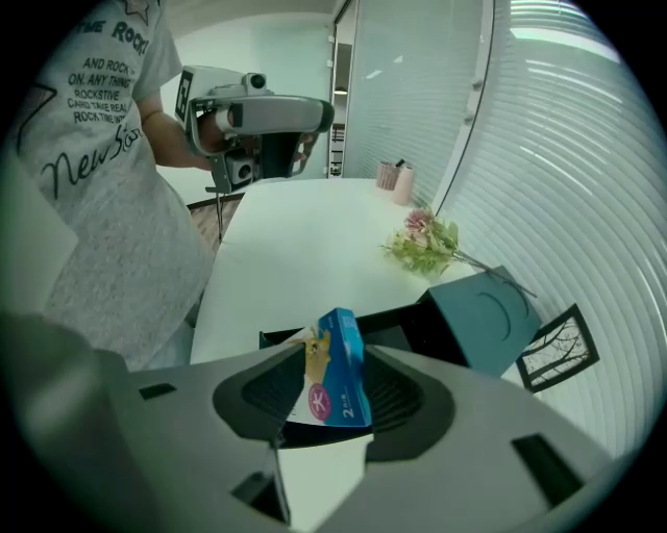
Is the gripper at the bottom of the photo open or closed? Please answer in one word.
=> Closed
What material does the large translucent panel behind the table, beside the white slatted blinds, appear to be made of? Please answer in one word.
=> Glass
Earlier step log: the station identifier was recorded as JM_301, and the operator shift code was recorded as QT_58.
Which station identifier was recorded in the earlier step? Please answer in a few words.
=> Station identifier JM_301
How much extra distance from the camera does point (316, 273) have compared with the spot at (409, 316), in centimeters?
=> 6.3
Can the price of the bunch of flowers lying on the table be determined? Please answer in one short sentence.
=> The price of the flowers cannot be determined from the photo.
